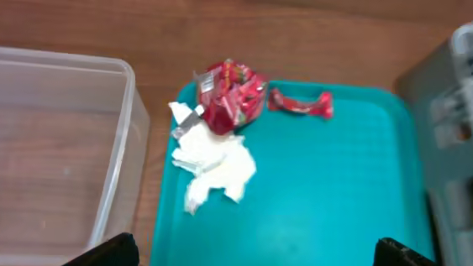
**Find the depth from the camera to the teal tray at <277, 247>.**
Approx. 307 millimeters.

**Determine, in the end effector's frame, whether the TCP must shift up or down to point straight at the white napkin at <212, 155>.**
Down.

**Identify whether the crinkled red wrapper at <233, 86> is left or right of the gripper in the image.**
Left.

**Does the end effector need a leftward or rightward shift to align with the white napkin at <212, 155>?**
Left.

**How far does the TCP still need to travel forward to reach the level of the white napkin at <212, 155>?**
Approx. 195 millimeters.

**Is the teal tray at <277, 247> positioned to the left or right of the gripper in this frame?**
Right.

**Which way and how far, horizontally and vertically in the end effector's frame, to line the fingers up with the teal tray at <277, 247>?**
23 millimeters to the right / 160 millimeters down.

